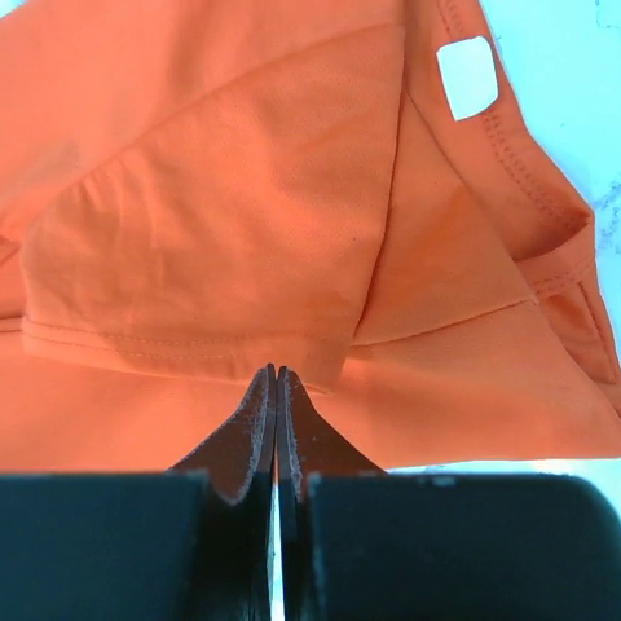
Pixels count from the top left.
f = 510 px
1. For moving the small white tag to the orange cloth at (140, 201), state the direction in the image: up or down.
down
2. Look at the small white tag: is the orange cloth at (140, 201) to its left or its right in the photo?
left
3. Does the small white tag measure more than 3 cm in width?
no
